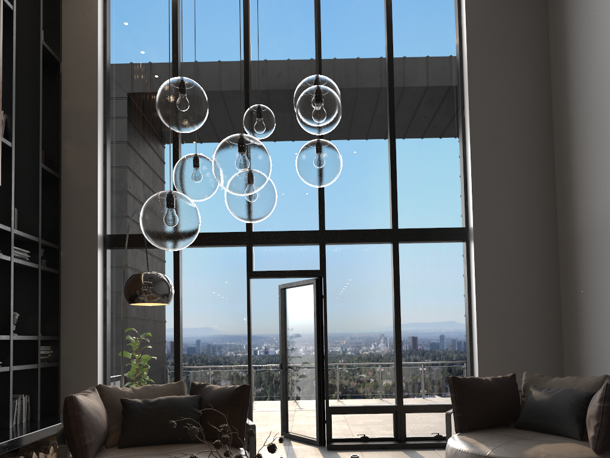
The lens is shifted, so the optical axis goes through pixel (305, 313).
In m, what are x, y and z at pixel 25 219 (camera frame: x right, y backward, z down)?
(-2.93, -5.48, -1.00)

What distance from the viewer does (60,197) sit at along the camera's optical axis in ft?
19.6

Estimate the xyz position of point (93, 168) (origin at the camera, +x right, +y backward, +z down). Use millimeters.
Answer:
(-2428, -5995, -1671)

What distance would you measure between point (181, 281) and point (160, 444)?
2.46m

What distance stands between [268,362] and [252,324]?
187 centimetres

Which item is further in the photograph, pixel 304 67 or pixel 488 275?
pixel 304 67

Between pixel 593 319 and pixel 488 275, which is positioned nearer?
pixel 593 319

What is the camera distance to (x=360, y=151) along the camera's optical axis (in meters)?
6.26

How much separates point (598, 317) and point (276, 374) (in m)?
6.70

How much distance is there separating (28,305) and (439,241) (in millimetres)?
4579

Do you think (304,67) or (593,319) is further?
(304,67)

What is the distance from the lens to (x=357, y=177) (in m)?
6.24

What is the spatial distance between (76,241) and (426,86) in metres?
4.51

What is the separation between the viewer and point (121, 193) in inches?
246

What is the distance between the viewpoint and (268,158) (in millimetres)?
2062

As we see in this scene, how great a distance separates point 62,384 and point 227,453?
13.7 feet

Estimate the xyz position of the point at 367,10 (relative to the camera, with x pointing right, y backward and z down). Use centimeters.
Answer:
(76, -635, -369)

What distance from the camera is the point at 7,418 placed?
16.0 ft

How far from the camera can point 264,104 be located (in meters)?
6.30

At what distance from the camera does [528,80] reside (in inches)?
237

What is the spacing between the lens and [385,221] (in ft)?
20.4
